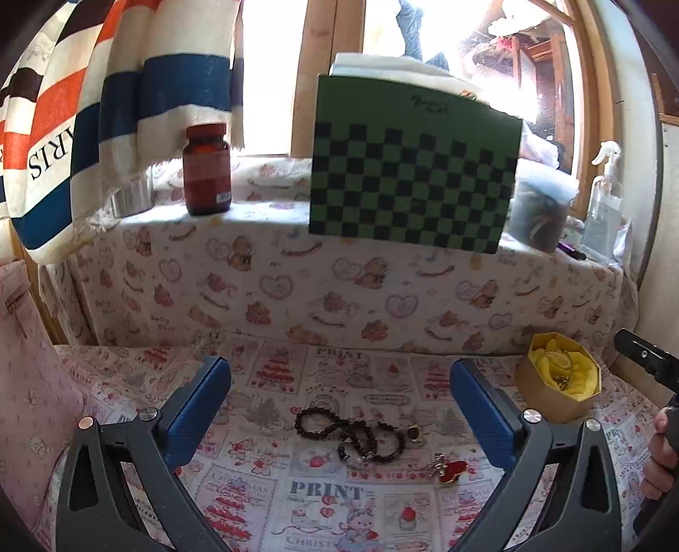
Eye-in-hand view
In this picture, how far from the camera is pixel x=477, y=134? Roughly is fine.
Pixel x=477, y=134 sits about 16 cm away.
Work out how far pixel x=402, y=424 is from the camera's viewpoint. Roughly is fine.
I'd estimate 21 cm.
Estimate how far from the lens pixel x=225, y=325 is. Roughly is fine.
It's roughly 29 cm from the lens.
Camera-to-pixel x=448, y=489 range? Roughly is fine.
Its depth is about 14 cm.
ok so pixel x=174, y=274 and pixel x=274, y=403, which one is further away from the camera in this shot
My answer is pixel x=174, y=274.
